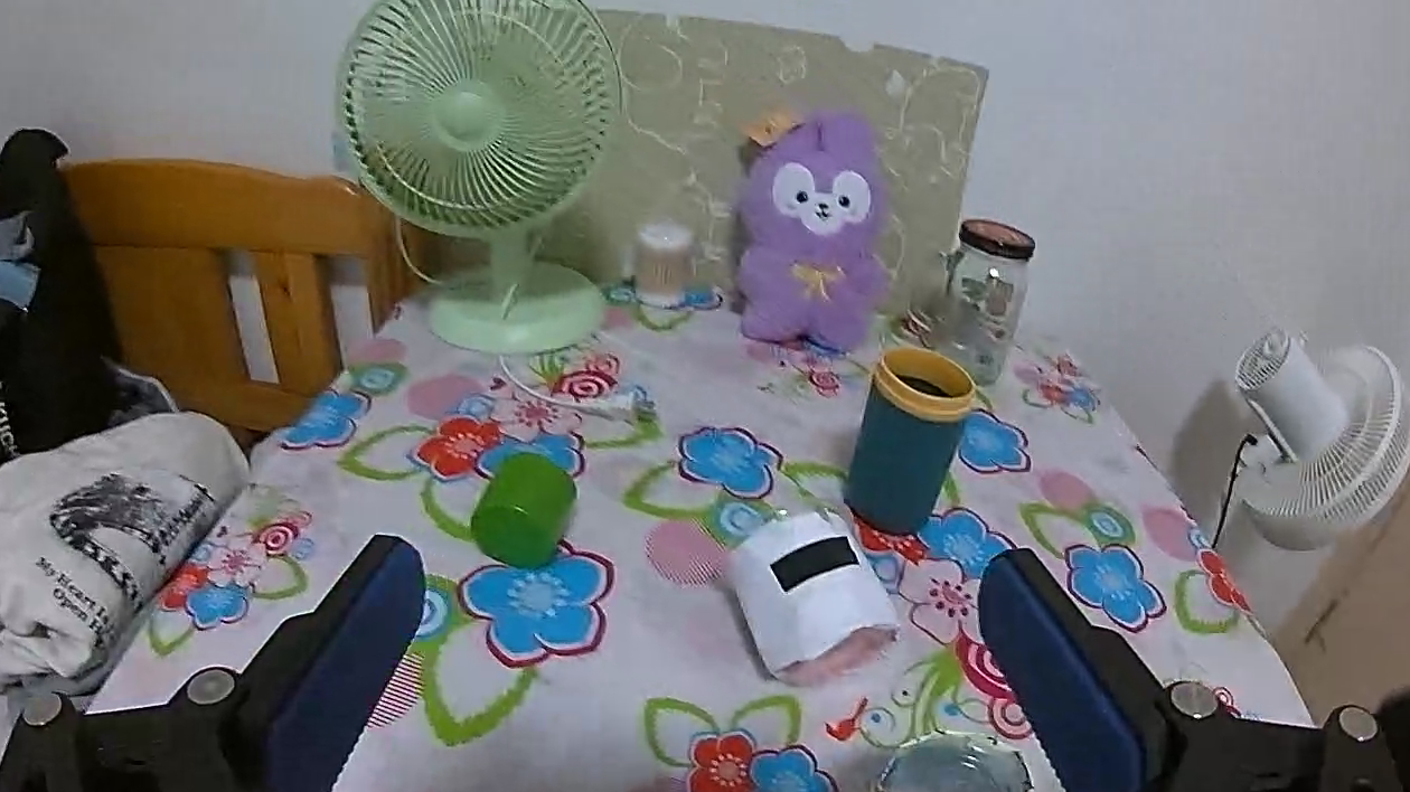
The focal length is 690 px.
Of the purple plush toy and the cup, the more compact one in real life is the cup.
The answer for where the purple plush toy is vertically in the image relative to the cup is up.
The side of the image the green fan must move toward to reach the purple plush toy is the right.
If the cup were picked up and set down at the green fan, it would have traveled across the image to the left.
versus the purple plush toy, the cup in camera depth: closer
